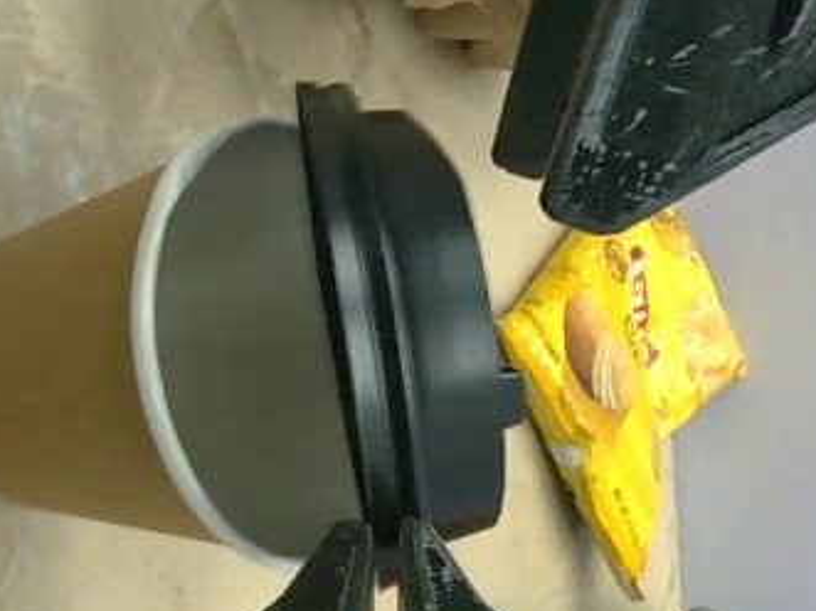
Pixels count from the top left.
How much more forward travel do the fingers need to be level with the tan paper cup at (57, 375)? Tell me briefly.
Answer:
4 centimetres more.
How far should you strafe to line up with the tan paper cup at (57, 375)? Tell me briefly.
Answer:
About 6 centimetres to the left.
